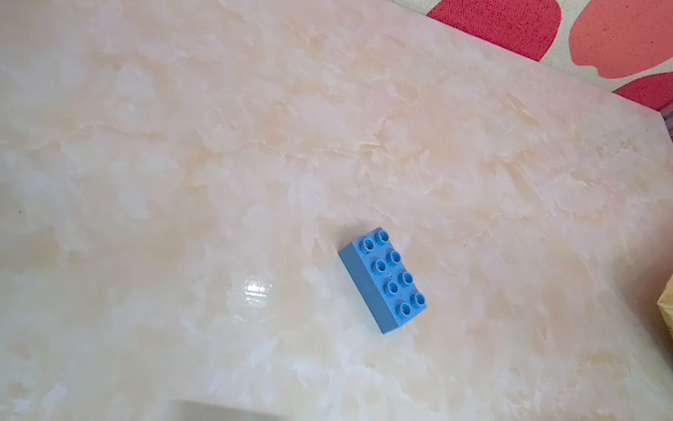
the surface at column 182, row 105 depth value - 12.6 in
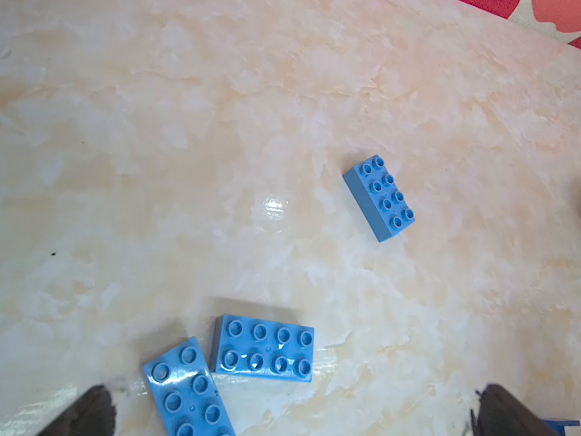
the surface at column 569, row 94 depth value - 21.7 in
